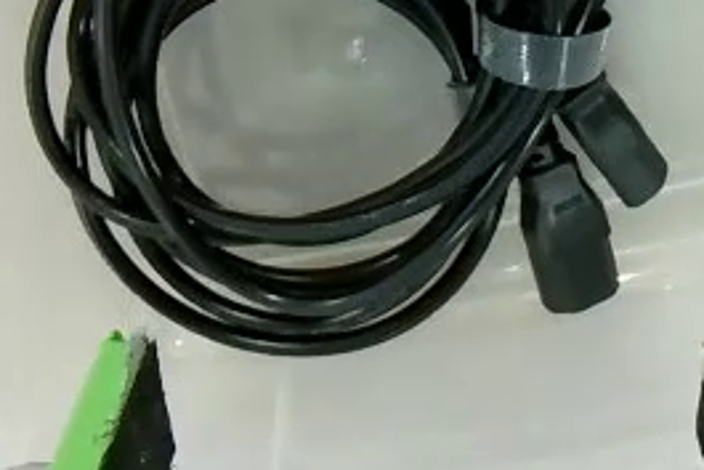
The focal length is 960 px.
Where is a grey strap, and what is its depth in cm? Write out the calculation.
Pixel: (524, 51)
Opposite edges: (479, 51), (603, 62)
Span in the image = sqrt((603 - 479)**2 + (62 - 51)**2) = 124 px
Physical span ~ 2.8 cm
Depth = focal length * physical span / span in the image = 960 * 2.8 / 124 = 21.7 cm
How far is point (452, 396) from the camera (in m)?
0.254
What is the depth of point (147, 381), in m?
0.132
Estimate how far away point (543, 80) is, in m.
0.208
